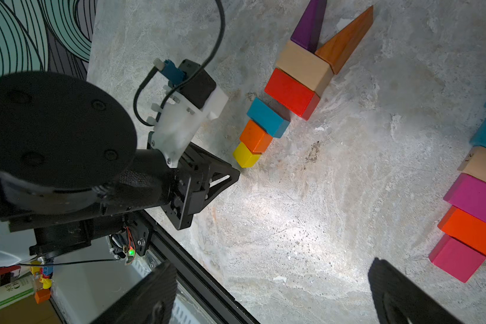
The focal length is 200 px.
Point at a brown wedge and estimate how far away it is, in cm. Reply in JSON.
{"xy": [345, 40], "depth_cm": 21.0}
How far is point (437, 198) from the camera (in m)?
0.200
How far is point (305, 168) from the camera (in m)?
0.255
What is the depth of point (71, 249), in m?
0.357
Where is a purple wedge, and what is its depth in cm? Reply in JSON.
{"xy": [309, 24], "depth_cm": 22.5}
